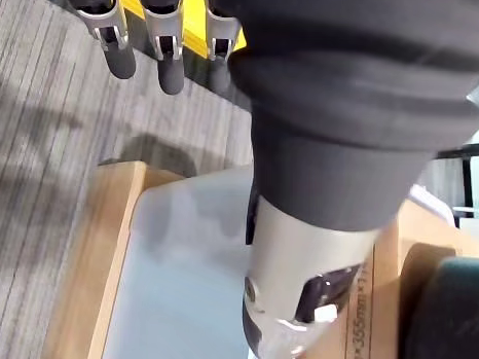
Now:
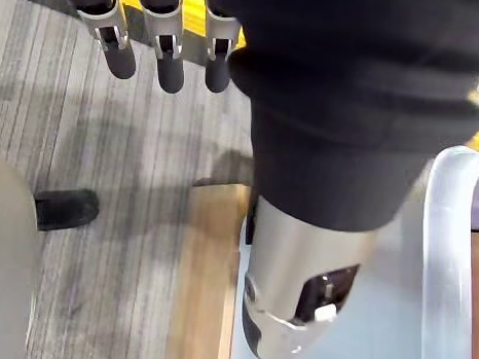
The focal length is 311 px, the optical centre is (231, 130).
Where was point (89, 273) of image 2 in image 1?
out of view
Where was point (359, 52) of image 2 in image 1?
on the gripper
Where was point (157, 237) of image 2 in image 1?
[48, 216]
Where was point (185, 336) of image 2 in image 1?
[69, 325]
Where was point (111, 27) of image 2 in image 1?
on the gripper
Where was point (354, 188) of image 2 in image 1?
on the gripper
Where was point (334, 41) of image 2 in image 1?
on the gripper
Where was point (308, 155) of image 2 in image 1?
on the gripper
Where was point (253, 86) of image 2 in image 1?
on the gripper
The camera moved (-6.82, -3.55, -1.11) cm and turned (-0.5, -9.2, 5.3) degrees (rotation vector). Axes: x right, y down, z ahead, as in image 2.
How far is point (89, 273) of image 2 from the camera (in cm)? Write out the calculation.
Match in image 1: out of view, so can't triangulate
Depth by eye: about 53.3 cm
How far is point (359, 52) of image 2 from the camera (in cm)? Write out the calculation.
Match in image 1: it moves with the camera, so can't triangulate
Depth by eye: about 6.0 cm
